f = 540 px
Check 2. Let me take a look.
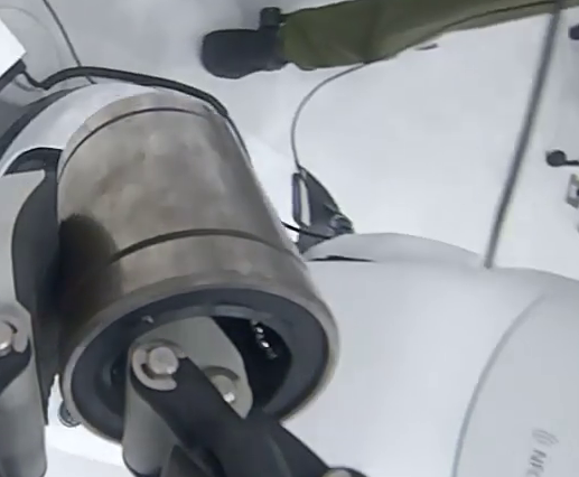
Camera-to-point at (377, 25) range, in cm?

107.1

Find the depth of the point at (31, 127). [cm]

73.3

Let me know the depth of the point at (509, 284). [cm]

41.0

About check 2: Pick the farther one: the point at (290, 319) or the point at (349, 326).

point at (349, 326)

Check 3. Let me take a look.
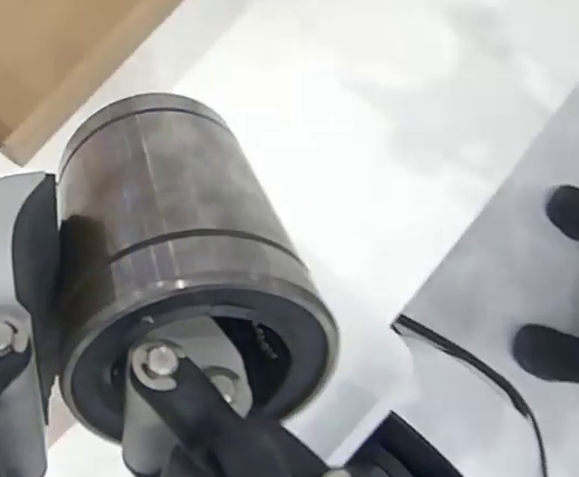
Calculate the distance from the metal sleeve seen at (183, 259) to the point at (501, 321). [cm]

134.3

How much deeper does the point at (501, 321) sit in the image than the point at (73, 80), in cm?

107.3

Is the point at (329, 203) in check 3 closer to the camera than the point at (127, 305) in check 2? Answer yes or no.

No

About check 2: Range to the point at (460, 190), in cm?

204.9

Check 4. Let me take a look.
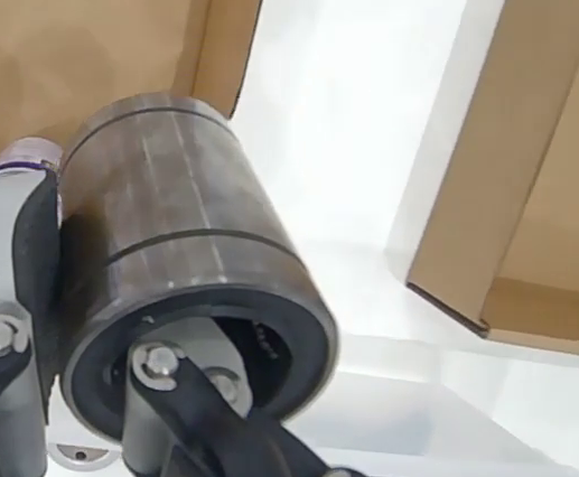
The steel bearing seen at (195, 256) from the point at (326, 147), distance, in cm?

21.5

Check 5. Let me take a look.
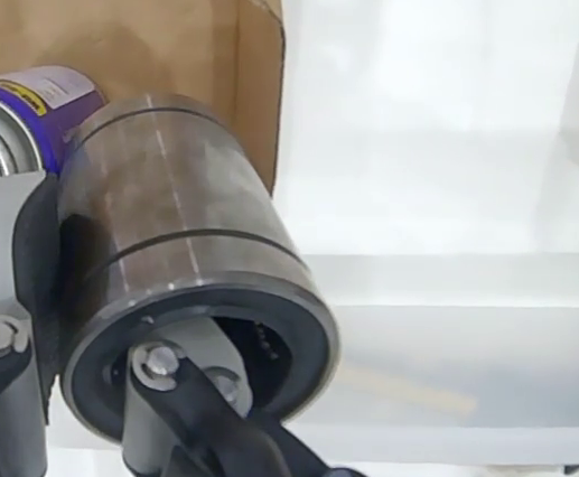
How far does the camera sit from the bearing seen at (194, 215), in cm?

11.4

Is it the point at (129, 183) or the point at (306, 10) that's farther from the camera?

point at (306, 10)

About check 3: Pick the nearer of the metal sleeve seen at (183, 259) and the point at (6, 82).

metal sleeve seen at (183, 259)

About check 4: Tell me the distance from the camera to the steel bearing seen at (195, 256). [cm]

10.7

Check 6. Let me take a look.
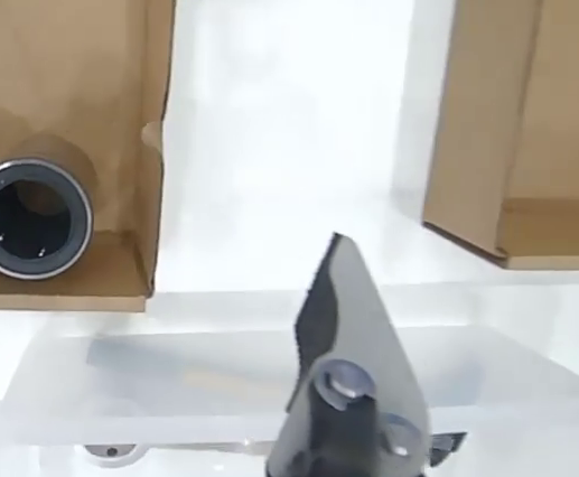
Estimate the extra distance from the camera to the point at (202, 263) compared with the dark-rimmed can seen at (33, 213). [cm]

8.6

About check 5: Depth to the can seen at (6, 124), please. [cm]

12.6

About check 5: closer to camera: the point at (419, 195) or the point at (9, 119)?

point at (9, 119)

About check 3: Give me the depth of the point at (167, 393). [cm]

8.9

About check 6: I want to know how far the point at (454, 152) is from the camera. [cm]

30.0

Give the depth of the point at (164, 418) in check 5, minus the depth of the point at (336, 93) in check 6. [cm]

-20.8

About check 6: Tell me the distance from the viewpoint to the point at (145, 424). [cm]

21.1

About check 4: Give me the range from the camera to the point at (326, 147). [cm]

31.2

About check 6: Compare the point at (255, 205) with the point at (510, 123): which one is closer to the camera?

point at (510, 123)

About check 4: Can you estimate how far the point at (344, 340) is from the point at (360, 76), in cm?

15.6

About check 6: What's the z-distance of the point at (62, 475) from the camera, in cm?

31.8

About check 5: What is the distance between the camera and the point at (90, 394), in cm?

11.0

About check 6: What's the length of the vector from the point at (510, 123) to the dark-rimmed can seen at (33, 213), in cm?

20.3

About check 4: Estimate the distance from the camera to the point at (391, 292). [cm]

35.7

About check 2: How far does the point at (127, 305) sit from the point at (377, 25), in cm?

106.8

